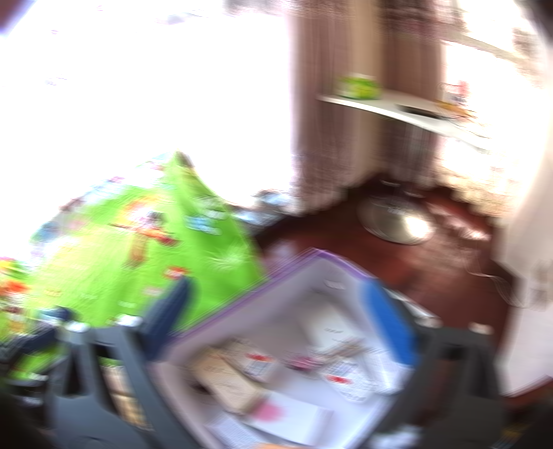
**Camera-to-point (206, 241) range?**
13.3 inches.

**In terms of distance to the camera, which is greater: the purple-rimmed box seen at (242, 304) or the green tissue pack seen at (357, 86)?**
The green tissue pack.

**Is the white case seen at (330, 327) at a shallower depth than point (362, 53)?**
Yes.

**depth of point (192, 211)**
15.4 inches.

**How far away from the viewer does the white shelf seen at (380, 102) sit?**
26.7 inches.

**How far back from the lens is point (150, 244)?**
14.3 inches.

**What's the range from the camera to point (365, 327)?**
11.5 inches.

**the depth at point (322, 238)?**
44.8 inches.

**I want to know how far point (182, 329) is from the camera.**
9.0 inches.

